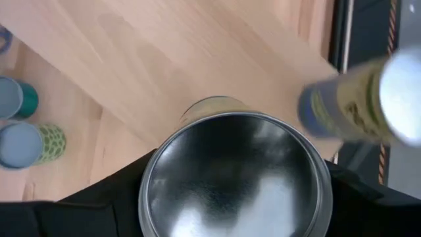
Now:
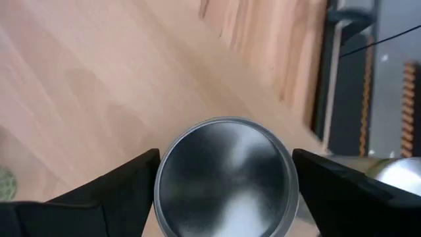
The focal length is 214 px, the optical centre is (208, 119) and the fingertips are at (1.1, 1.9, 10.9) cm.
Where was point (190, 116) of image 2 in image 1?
[213, 53]
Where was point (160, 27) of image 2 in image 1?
out of view
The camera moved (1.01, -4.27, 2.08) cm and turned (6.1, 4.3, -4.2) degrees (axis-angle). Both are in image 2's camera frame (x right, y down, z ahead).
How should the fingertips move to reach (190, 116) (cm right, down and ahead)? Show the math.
Same point in image 1: (213, 53)
Lens distortion: small
Corrected for the turn = (213, 53) rotated by (-6.1, -4.3, 4.2) degrees = (201, 77)
Shift in y = 77 - 116 = -39 px
Pixels from centre = 77 - 119 = -42 px
Depth = (focal length * move down - pixels from centre * move ahead) / shift = (214 * (-4.27) - (-42) * 2.08) / (-39) = (-913.78 - (-87.36)) / (-39) = -826.42 / (-39) = 21.2 cm
Right of the camera = (x - centre x) * depth / focal length = (190 - 208) * 21.2 / 214 = -1.8 cm
Down from the camera = (y - centre y) * depth / focal length = (116 - 119) * 21.2 / 214 = -0.3 cm
From the fingertips = (right, down, depth) - fingertips = (-1.8, -0.3, 21.2) - (1.1, 1.9, 10.9) = (-2.9, -2.2, 10.3) cm
Would the fingertips close on that exact spot? no
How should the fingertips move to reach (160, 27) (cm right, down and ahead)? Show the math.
Same point in image 1: out of view, so can't triangulate
Depth by eye: about 21.4 cm
Right of the camera = (x - centre x) * depth / focal length = (160 - 208) * 21.4 / 214 = -4.8 cm
Down from the camera = (y - centre y) * depth / focal length = (27 - 119) * 21.4 / 214 = -9.2 cm
From the fingertips = (right, down, depth) - fingertips = (-4.8, -9.2, 21.4) - (1.1, 1.9, 10.9) = (-5.9, -11.1, 10.5) cm
Would the fingertips close on that exact spot? no
